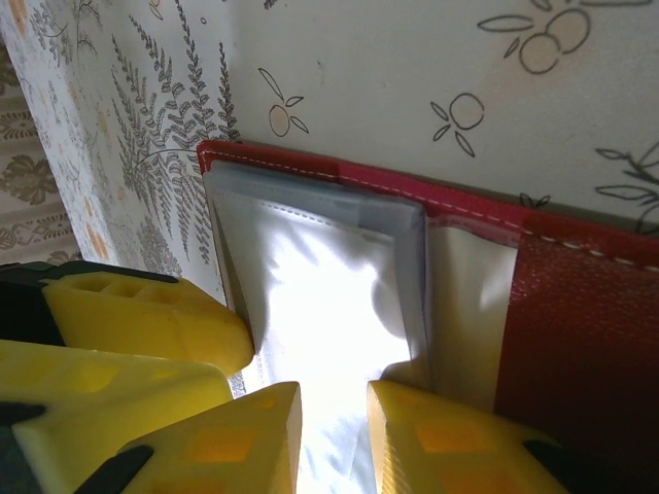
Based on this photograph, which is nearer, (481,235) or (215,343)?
(481,235)

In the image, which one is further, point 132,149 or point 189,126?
point 132,149

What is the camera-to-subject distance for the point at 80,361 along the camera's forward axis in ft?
0.289

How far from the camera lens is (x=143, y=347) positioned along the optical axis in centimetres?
12.3

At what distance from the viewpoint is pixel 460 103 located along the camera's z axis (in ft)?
0.207

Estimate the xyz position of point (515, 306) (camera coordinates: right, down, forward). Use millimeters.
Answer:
(30, 10, 65)

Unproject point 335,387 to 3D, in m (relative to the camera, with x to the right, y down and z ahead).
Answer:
(0.001, 0.038, 0.107)

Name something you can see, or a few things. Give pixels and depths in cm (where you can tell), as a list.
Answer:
- bright clear sleeve [330,298]
- red cover [576,330]: 5.9 cm

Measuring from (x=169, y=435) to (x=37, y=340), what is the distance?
3.37 inches

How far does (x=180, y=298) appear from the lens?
132 millimetres

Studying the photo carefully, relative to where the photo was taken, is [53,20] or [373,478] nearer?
[373,478]

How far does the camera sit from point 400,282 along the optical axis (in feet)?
0.255

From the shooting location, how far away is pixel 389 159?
78mm

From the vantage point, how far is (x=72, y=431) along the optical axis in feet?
0.238

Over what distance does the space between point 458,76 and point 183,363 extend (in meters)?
0.084

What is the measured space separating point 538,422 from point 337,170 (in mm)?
61

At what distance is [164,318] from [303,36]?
0.088 meters

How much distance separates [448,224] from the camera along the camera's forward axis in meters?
0.070
